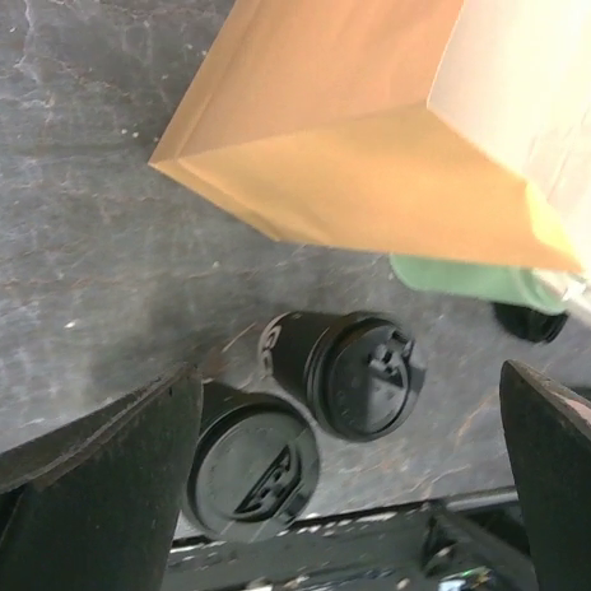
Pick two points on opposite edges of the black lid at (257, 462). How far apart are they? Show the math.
Physical size ≈ 8.4 cm
Endpoints: (236, 540), (276, 397)
Apparent size = sqrt((276 - 236)^2 + (540 - 397)^2) = 148 px
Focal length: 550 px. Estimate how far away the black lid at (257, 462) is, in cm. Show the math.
Depth = focal length * physical size / apparent size = 550 * 8.4 / 148 = 31.2 cm
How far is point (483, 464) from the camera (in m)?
0.628
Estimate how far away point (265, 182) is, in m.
0.296
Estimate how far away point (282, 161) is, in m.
0.253
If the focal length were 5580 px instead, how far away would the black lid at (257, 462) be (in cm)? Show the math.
Depth = focal length * physical size / apparent size = 5580 * 8.4 / 148 = 316.7 cm
